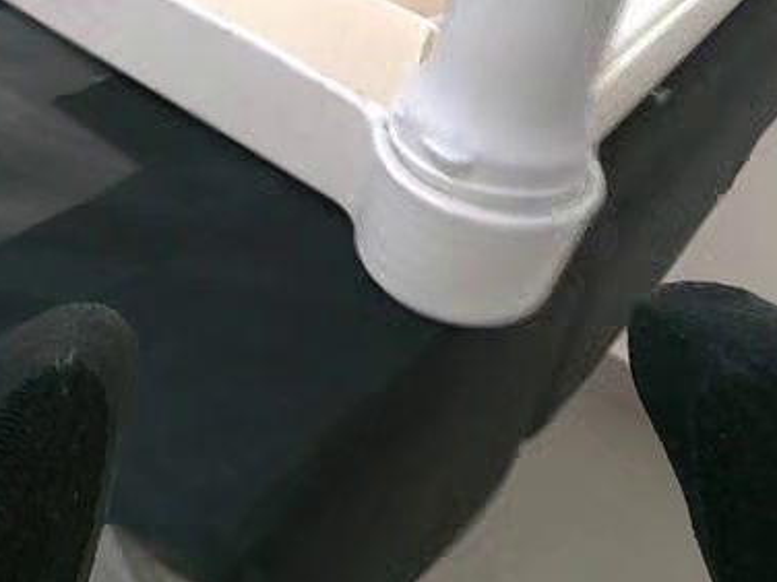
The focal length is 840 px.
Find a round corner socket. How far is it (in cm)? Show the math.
Pixel: (465, 263)
Opposite edges: (356, 216), (573, 248)
Size in the image = sqrt((573 - 356)^2 + (248 - 216)^2) = 219 px
Actual size ≈ 5.5 cm
Depth = focal length * actual size / size in the image = 840 * 5.5 / 219 = 21.1 cm
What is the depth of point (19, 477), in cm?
7.0
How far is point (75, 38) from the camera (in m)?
0.284
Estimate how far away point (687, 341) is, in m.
0.088
